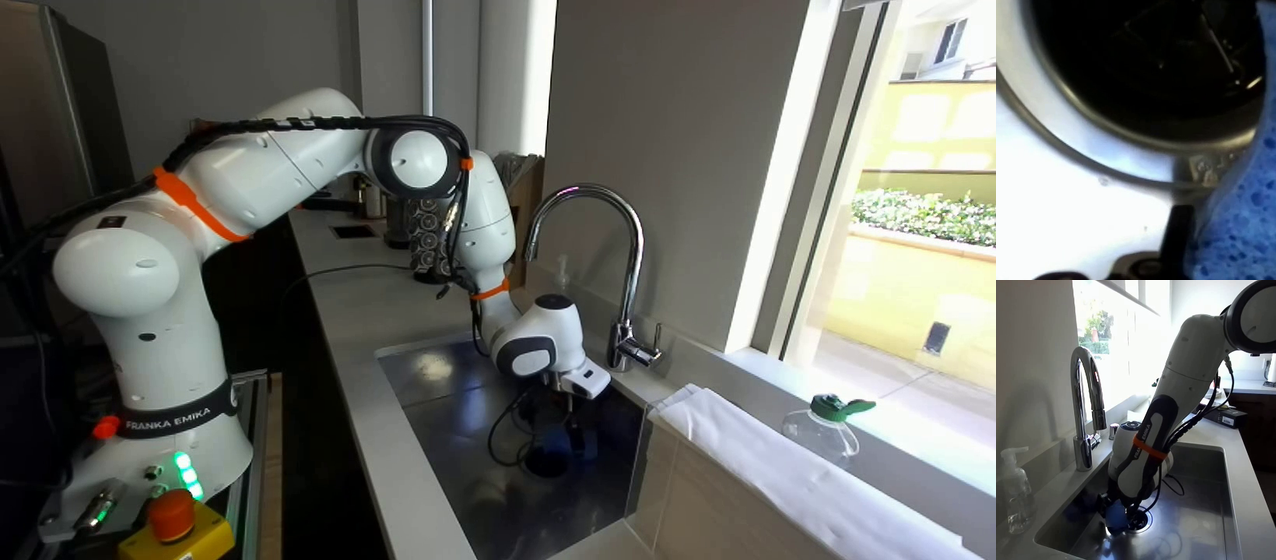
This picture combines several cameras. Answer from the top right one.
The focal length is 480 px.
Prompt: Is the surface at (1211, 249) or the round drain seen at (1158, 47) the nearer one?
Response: the surface at (1211, 249)

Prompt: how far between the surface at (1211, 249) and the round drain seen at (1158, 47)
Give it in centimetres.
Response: 7.3 centimetres

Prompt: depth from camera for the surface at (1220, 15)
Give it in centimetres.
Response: 16.9 centimetres

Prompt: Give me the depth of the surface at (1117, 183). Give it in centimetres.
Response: 16.7 centimetres

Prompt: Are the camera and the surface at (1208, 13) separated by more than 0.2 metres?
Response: no

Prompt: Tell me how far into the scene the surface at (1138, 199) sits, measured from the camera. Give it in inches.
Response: 6.6 inches

